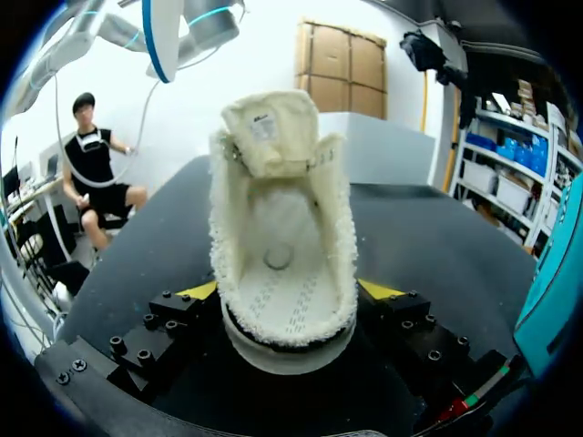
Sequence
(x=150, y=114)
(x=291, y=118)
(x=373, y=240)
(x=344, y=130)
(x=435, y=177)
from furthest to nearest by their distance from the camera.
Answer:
(x=435, y=177) > (x=150, y=114) > (x=344, y=130) > (x=373, y=240) > (x=291, y=118)

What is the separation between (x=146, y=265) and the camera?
133 mm

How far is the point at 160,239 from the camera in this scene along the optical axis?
171 millimetres

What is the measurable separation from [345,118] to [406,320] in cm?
35.2

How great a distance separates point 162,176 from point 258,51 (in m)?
1.318

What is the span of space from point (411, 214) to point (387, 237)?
10.4 cm

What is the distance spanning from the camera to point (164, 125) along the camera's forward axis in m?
1.207

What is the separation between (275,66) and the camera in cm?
118.8

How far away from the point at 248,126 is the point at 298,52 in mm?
1599

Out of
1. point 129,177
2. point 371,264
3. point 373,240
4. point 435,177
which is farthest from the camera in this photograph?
point 435,177

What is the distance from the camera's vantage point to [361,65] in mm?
1171

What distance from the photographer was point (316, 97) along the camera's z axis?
1240 mm

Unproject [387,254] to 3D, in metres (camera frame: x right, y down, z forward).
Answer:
(0.095, 0.038, 0.174)

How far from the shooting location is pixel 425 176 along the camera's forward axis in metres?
0.428

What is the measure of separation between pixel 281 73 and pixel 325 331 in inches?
65.19

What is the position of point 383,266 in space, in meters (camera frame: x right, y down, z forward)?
(0.082, 0.045, 0.157)

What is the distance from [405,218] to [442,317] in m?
0.179

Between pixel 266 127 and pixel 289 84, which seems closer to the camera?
pixel 266 127

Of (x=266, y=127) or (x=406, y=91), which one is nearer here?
(x=266, y=127)

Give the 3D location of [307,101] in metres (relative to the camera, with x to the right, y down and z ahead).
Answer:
(0.010, -0.076, 0.112)

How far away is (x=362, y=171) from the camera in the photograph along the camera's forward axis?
37.5 centimetres

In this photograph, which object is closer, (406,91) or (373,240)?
(373,240)

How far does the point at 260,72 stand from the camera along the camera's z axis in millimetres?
1192
